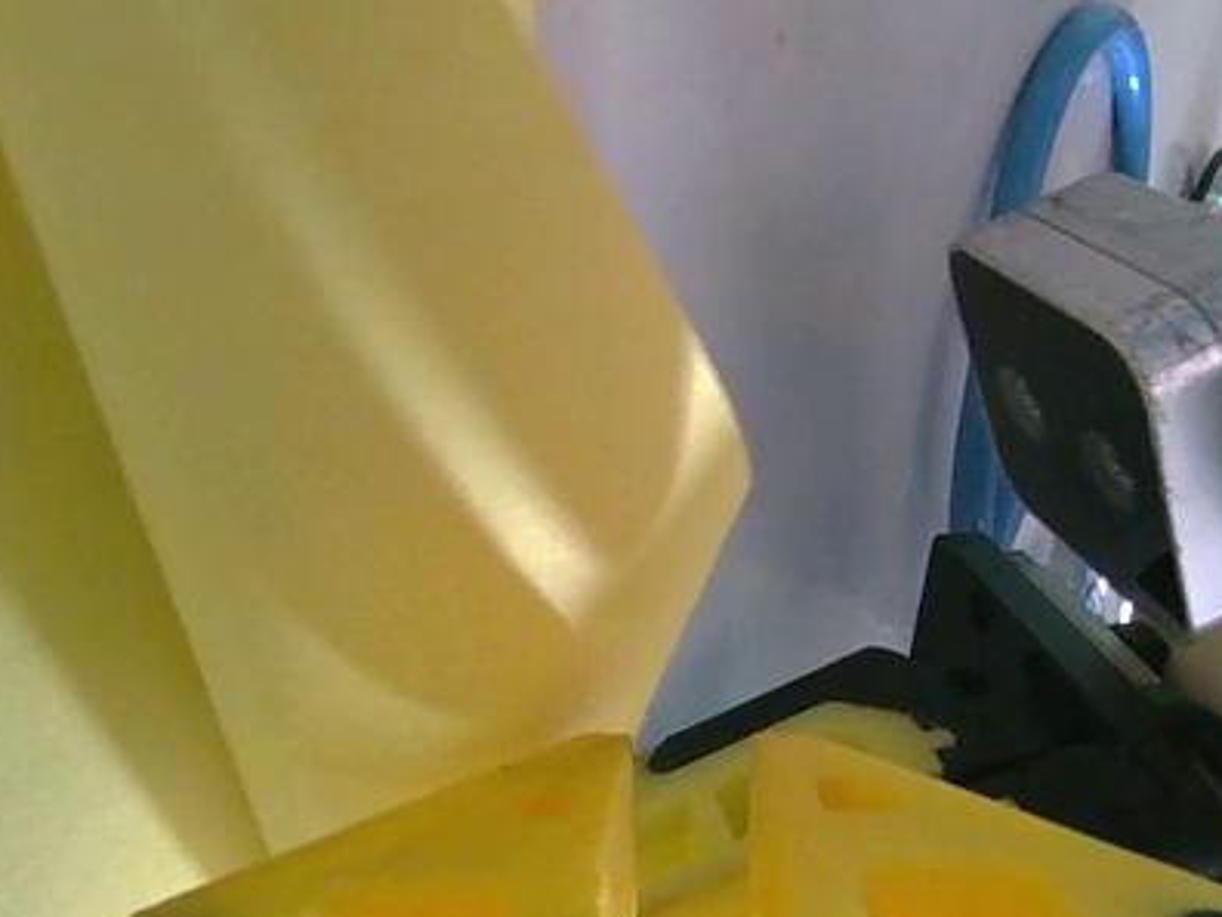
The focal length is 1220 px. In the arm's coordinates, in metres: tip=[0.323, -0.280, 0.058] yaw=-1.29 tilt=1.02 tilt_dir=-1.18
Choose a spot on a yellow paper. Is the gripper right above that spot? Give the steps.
Yellow paper: pixel (418, 421)
Spot straight below the gripper: (515, 722)
Offset right in the picture ~ -0.003 m
Offset up in the picture ~ 0.028 m
Picture right, in the arm's axes = (cos(yaw), sin(yaw)) = (cos(-1.29), sin(-1.29)) = (0.277, -0.961)
Picture up, in the arm's axes = (-sin(yaw), cos(yaw)) = (0.961, 0.277)
Move = offset right * picture right + offset up * picture up = -0.003 * (0.277, -0.961) + 0.028 * (0.961, 0.277) = (0.026, 0.011) m
New position = tip + move = (0.323, -0.280) + (0.026, 0.011) = (0.349, -0.269) m
Distance to move = sqrt(0.026**2 + 0.011**2) = 0.028 m
Lined up (within 0.02 m)? 0.028 >= 0.02, so no
